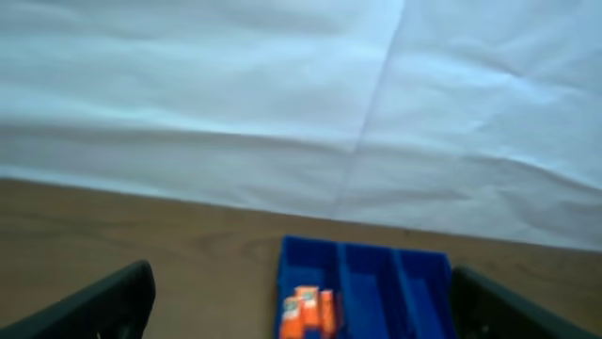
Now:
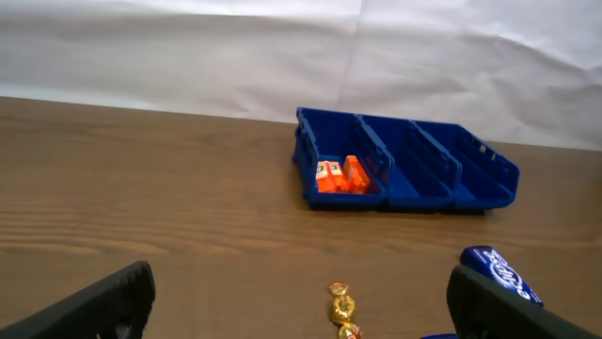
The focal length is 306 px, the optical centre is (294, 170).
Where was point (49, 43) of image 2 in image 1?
[71, 146]
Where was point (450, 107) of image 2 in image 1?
[450, 210]
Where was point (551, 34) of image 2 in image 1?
[567, 158]
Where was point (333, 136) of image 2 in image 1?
[320, 256]
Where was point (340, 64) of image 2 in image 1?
[338, 174]
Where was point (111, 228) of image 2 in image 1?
out of view
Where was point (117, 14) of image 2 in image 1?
[129, 127]
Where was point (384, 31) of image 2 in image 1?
[385, 151]
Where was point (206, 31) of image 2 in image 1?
[210, 143]
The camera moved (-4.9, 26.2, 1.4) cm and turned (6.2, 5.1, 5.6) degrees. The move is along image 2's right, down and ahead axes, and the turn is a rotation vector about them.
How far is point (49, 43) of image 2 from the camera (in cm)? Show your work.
Same point in image 1: (71, 146)
Lens distortion: small
With the camera's turn undone = (71, 146) rotated by (-6.2, -5.1, -5.6) degrees = (26, 204)
Shift in y = 204 - 43 = 161 px
Pixels from centre = 204 - 170 = 34 px
Depth = (focal length * move down - pixels from centre * move ahead) / shift = (306 * 26.2 - 34 * 1.4) / 161 = (8017.2 - 47.6) / 161 = 7969.6 / 161 = 49.5 cm
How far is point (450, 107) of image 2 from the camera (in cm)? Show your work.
Same point in image 1: (450, 210)
Lens distortion: small
With the camera's turn undone = (450, 210) rotated by (-6.2, -5.1, -5.6) degrees = (424, 228)
Shift in y = 228 - 107 = 121 px
Pixels from centre = 228 - 170 = 58 px
Depth = (focal length * move down - pixels from centre * move ahead) / shift = (306 * 26.2 - 58 * 1.4) / 121 = (8017.2 - 81.2) / 121 = 7936 / 121 = 65.6 cm
